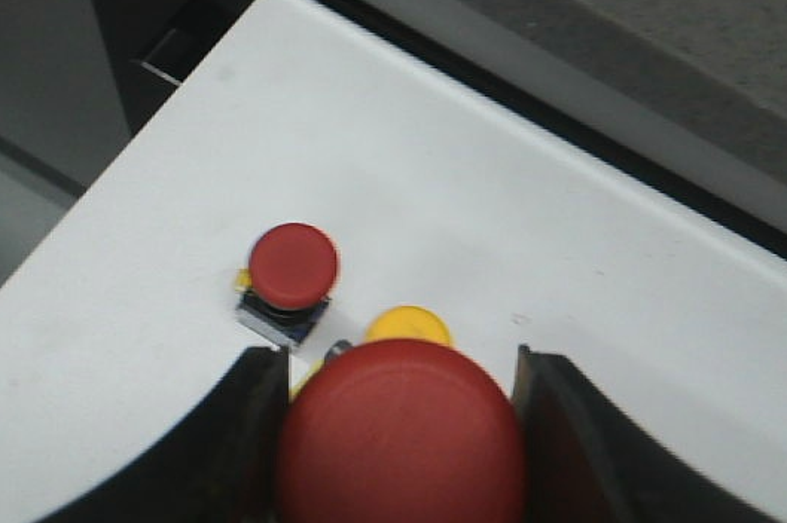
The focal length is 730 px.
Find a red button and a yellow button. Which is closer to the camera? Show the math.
Red button: pixel (399, 464), depth ≈ 10.2 cm
Yellow button: pixel (403, 323), depth ≈ 30.1 cm
Compare the depths: 10.2 < 30.1
Closer to the camera: red button
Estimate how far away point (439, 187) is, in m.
0.414
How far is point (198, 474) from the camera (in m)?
0.079
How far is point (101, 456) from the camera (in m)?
0.329
